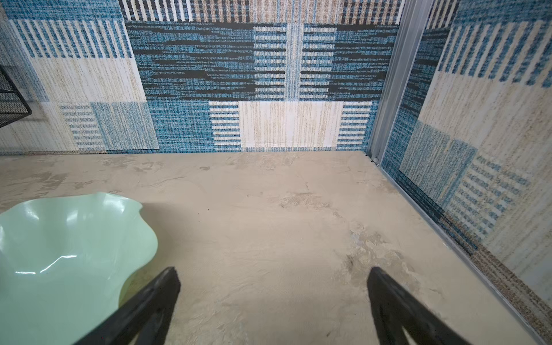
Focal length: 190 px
The lateral offset of the wavy pale green bowl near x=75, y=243 from the gripper fingertips is twenty-three centimetres to the left.
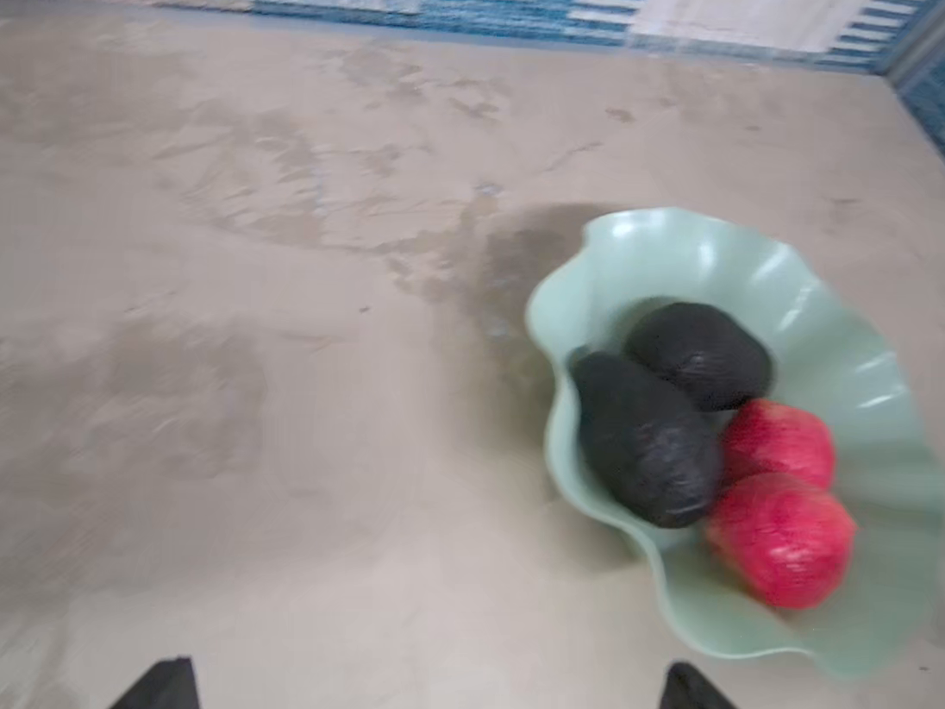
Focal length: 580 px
The lateral offset of the red fruit near x=779, y=529 from the gripper fingertips is sixteen centimetres to the right.
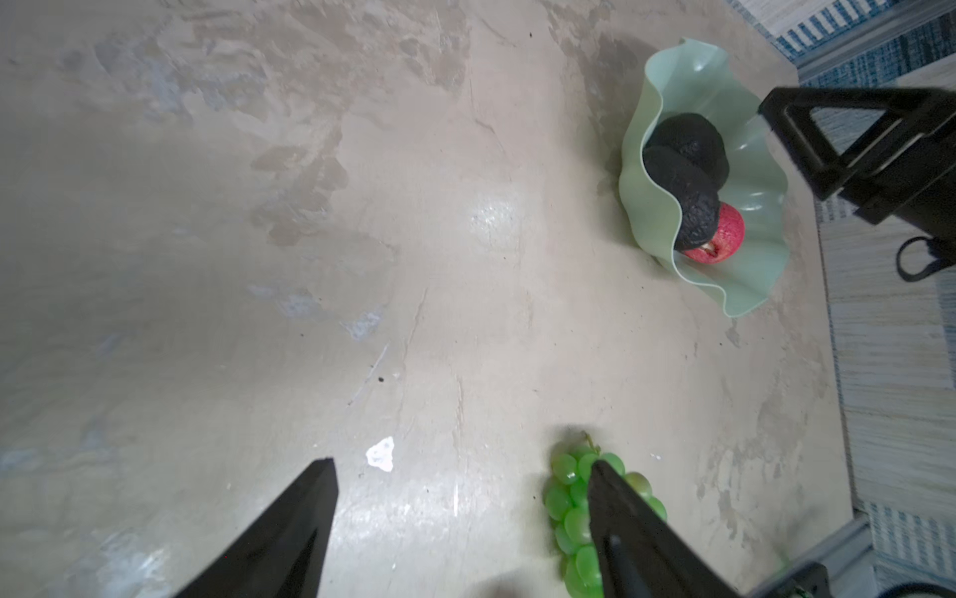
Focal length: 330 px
The lateral offset of the fruit bowl near x=688, y=77 from the gripper fingertips is twenty-one centimetres to the right.
